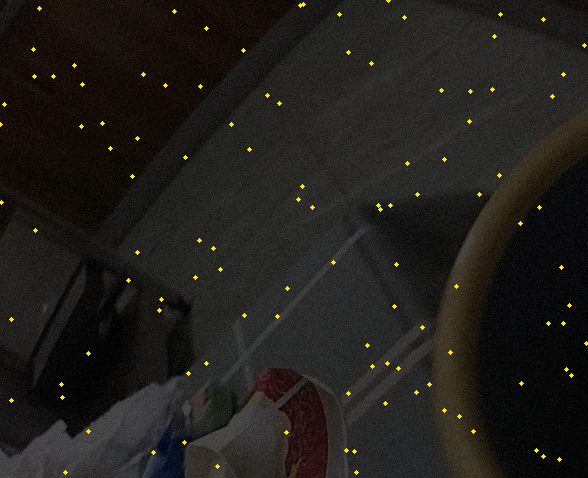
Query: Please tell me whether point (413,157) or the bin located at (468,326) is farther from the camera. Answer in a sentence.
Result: The more distant is point (413,157).
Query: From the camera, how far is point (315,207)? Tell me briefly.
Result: 97.6 cm from the camera.
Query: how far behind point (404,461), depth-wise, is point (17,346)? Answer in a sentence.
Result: Point (17,346) is farther by 84.9 cm.
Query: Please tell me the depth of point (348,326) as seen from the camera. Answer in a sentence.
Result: Point (348,326) sits about 35.5 cm away.
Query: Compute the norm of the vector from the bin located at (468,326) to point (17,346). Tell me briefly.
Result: About 113.6 cm, straight-line.
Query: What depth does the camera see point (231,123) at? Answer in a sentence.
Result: It's about 163.7 cm away.
